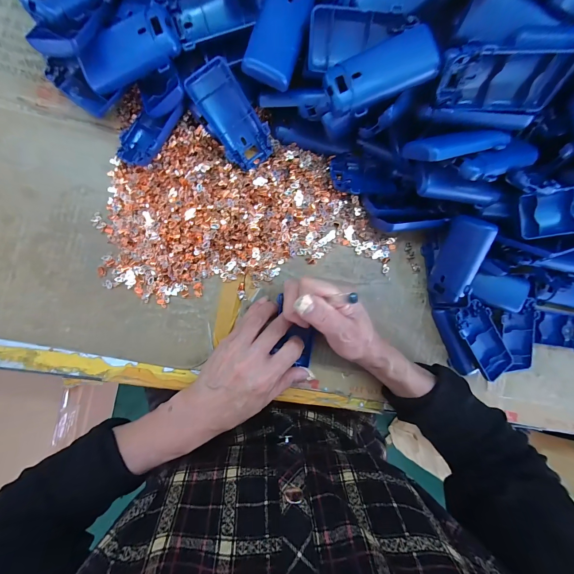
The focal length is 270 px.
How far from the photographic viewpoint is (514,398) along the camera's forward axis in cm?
36.3

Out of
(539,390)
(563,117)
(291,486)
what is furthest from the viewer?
(539,390)

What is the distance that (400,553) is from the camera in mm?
185

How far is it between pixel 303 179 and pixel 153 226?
170mm

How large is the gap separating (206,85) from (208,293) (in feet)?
0.668

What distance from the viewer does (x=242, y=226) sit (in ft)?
0.957

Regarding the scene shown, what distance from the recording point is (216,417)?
25.9 cm

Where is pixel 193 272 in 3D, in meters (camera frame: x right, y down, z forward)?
(-0.101, -0.015, 0.295)

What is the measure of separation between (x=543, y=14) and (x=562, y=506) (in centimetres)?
41.7

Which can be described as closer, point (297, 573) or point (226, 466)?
point (297, 573)

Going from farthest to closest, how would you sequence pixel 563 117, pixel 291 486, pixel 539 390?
pixel 539 390, pixel 563 117, pixel 291 486

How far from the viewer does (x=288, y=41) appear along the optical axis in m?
0.240

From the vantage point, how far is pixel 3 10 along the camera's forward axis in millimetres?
276

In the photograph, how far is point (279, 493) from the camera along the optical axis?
22.3 centimetres

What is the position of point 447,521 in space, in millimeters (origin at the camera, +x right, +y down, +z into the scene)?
(125, 184, 215)

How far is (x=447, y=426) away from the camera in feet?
0.910

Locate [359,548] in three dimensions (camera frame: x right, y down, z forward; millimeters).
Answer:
(48, 173, 181)

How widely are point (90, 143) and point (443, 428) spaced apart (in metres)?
0.471

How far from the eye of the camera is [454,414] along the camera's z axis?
271 millimetres

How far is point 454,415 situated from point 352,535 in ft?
0.499

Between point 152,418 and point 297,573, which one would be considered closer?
point 297,573

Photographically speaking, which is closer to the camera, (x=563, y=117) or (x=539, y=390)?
(x=563, y=117)

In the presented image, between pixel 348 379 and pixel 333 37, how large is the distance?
1.126 ft
